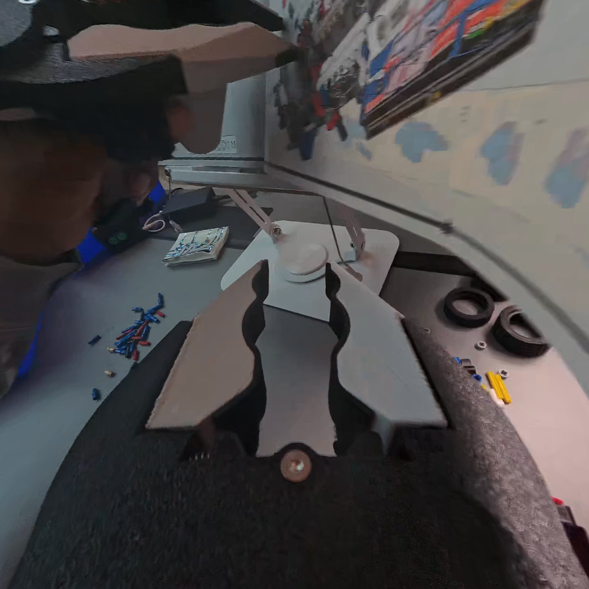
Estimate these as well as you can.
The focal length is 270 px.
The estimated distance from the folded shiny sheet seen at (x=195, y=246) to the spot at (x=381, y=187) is 41.5 centimetres.
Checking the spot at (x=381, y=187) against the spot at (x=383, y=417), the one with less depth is the spot at (x=383, y=417).
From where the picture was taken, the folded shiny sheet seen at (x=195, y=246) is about 47.3 centimetres away.
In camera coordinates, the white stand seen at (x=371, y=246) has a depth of 37.1 centimetres.
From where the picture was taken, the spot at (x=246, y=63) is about 13.0 centimetres away.
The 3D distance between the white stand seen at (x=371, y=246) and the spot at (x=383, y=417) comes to 33.2 centimetres.
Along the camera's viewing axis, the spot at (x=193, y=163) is 26.7 centimetres out.
